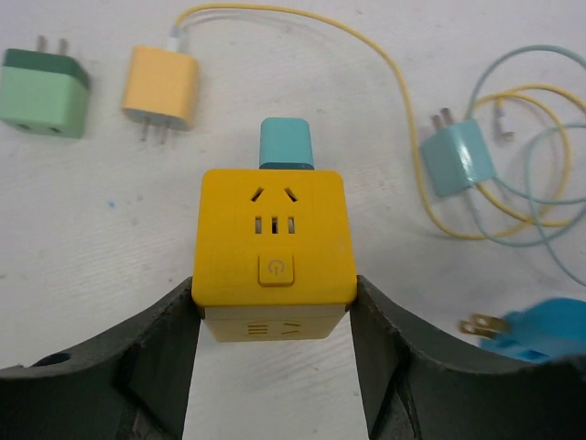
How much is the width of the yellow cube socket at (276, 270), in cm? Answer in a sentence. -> That'd be about 5.7 cm.
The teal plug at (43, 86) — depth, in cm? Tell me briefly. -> About 21.2 cm from the camera.
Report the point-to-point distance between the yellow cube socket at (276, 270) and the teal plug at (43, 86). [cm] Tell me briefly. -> Just about 19.6 cm.
